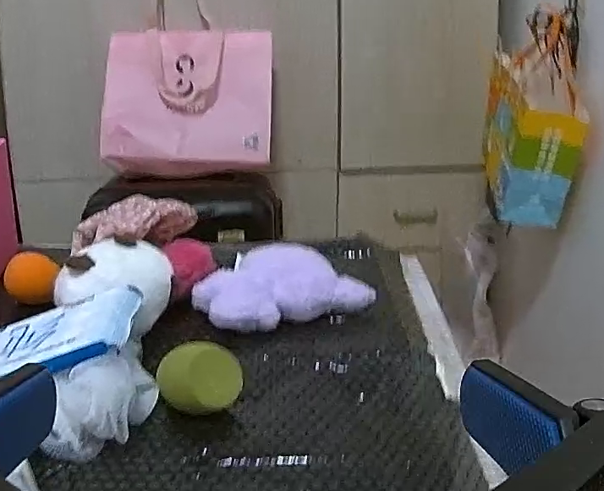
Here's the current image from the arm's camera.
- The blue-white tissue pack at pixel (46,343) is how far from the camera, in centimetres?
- ~33.6 centimetres
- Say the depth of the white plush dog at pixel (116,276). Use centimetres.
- ~39.6 centimetres
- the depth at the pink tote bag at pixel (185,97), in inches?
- ~44.0 inches
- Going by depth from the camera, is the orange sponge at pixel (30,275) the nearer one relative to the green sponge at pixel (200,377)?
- no
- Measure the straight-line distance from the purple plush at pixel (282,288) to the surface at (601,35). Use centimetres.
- ~70.4 centimetres
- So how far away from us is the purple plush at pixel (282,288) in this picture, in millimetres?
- ~434 millimetres
